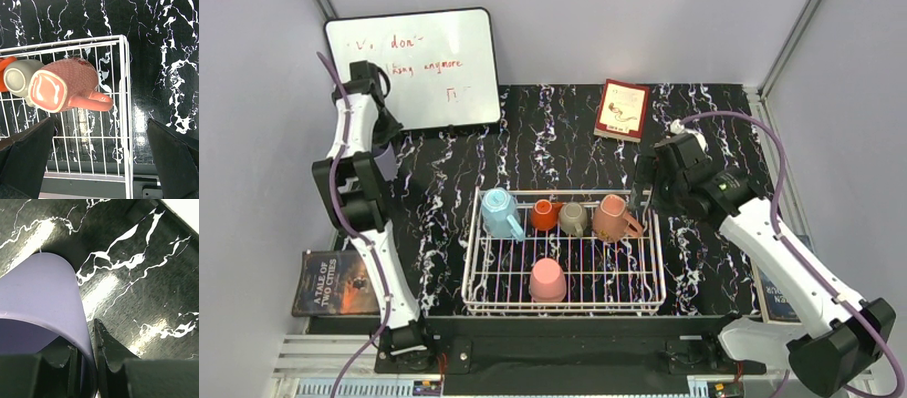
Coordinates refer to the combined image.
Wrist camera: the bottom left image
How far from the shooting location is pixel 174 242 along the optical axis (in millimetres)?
204

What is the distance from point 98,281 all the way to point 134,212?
0.076 m

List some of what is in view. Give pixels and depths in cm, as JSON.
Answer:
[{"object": "lavender tumbler", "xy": [29, 302], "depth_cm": 9.0}]

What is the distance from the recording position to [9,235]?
19.2 centimetres

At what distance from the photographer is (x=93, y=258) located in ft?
0.677

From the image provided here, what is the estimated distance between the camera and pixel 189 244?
20.6 cm

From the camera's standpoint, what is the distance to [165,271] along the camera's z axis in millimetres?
216

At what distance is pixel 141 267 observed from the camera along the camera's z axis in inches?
8.39

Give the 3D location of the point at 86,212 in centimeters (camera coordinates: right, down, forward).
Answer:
(-1.3, -8.0, 18.8)

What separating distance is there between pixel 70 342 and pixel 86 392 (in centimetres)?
3.6

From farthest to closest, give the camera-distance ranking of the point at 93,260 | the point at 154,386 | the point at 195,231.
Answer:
the point at 93,260 → the point at 195,231 → the point at 154,386

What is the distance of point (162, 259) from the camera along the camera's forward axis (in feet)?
0.691

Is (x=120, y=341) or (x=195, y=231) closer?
(x=120, y=341)

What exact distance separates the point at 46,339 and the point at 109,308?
89 mm

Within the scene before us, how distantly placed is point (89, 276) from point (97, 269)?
1.1cm

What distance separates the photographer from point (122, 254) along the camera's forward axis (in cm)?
20.6

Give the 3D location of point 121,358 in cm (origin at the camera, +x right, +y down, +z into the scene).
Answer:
(0.8, 2.2, 7.6)

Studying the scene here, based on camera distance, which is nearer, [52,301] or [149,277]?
[52,301]
